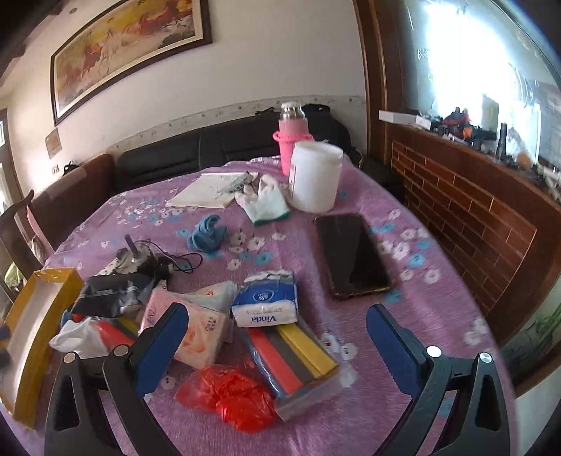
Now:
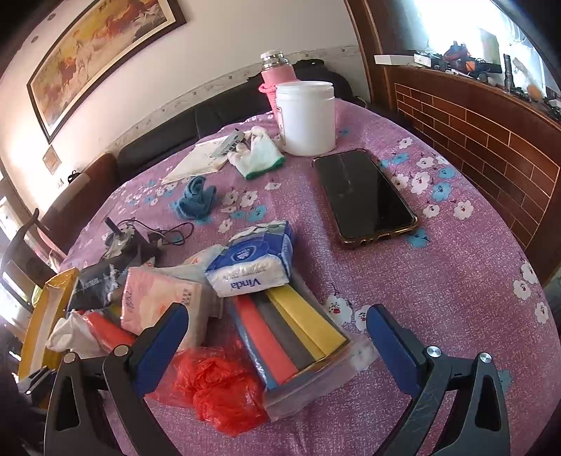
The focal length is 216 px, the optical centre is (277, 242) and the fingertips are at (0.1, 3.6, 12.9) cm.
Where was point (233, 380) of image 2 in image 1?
[251, 391]
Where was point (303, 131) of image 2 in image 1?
[310, 190]
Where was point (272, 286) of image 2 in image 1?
[284, 323]
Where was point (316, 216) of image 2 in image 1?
[315, 270]
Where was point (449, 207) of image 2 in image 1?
[421, 273]
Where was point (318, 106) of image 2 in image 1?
[328, 170]
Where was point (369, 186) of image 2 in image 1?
[358, 250]
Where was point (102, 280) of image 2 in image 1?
[117, 293]
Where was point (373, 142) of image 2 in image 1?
[367, 208]
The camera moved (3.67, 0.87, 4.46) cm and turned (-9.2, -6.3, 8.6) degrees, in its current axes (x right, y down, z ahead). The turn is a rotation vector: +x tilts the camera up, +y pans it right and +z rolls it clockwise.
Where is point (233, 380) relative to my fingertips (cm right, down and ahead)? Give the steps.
Same point in image 1: (251, 391)
Lens distortion: too large to triangulate
Depth ≈ 10.4 cm
Right of the camera ≈ -2.5 cm
Down from the camera ≈ 8.0 cm
From the fingertips = (right, down, depth) − fingertips = (-2.5, 8.0, 10.4) − (0.1, 3.6, 12.9) = (-2.6, 4.4, -2.5) cm
Between the fingers? no
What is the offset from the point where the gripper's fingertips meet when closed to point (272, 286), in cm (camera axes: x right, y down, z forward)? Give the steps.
Same point in image 1: (284, 323)
Lens distortion: small
Without the rotation = (284, 323) rotated by (9.2, 6.3, -8.6) degrees = (316, 283)
Disparity in x = 316 − 272 = 44 px
Pixels from centre = 316 − 277 = 39 px
Depth = (focal length × move right − pixels from centre × move ahead) ÷ disparity = (216 × 3.67 − 39 × 4.46) ÷ 44 = (792.72 − 173.94) ÷ 44 = 618.78 ÷ 44 = 14.1 cm
Right of the camera = (x − centre x) × depth ÷ focal length = (272 − 277) × 14.1 ÷ 216 = -0.3 cm
Down from the camera = (y − centre y) × depth ÷ focal length = (286 − 242) × 14.1 ÷ 216 = 2.9 cm
From the fingertips = (right, down, depth) − fingertips = (-0.3, 2.9, 14.1) − (0.1, 3.6, 12.9) = (-0.4, -0.7, 1.2) cm
Between the fingers? maybe
